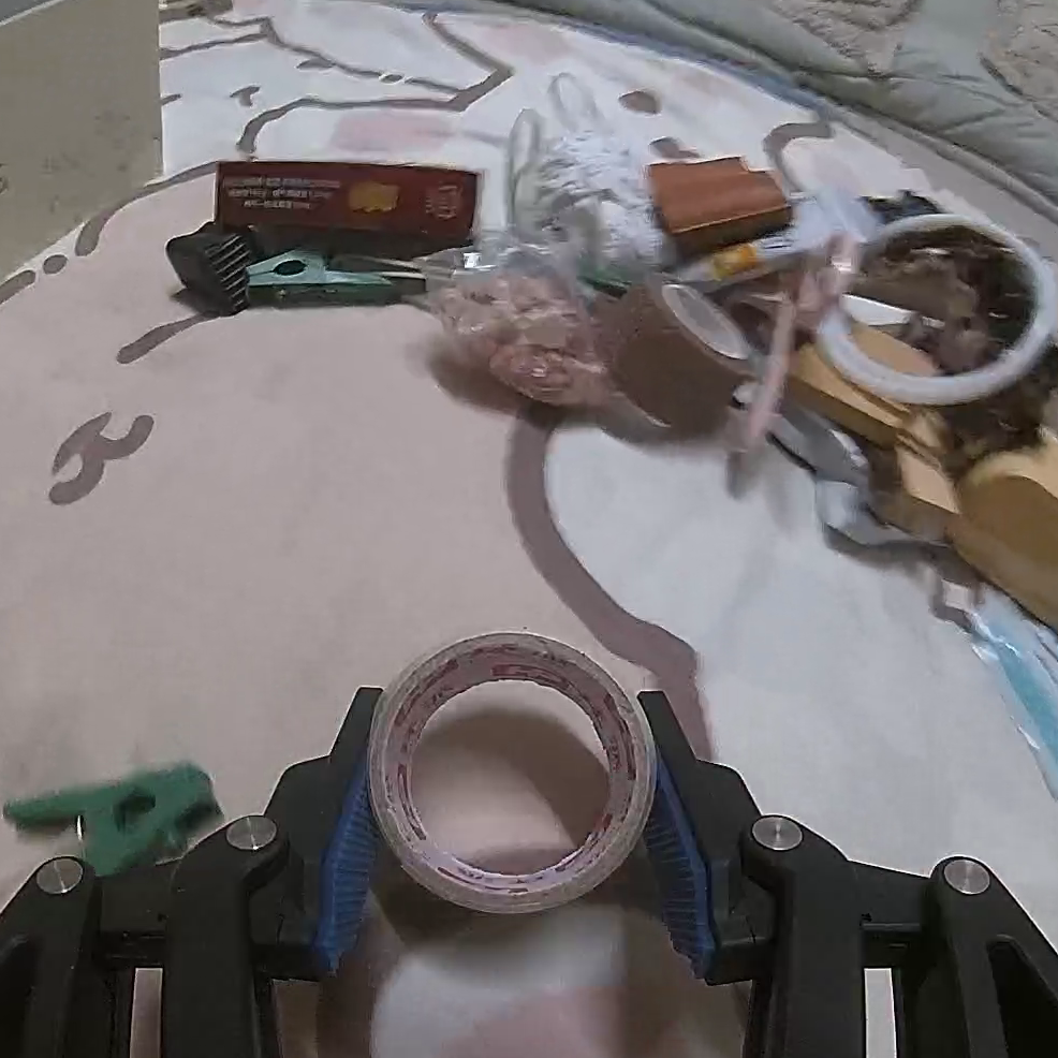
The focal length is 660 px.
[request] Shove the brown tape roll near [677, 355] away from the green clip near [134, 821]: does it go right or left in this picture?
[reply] Right.
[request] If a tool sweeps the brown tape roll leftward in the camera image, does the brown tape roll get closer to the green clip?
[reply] Yes.
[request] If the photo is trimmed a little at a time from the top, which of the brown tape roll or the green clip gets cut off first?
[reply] The brown tape roll.
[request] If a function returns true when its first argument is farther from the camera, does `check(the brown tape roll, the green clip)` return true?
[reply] Yes.
